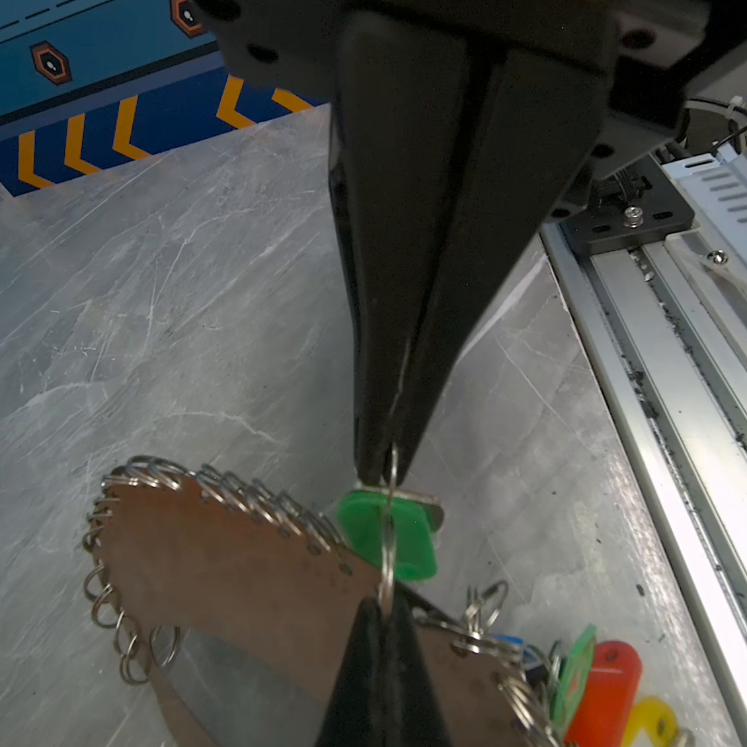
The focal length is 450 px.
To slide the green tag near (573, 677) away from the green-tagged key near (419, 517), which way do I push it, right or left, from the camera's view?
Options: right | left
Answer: right
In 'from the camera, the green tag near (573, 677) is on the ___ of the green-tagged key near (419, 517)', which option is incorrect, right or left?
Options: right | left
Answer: left
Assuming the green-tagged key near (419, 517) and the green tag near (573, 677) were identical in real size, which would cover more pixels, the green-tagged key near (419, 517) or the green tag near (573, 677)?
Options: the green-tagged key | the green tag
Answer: the green-tagged key
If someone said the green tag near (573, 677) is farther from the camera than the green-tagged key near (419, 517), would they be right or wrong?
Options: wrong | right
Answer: right
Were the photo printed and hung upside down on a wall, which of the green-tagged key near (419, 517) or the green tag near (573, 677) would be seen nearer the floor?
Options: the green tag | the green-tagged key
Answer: the green-tagged key
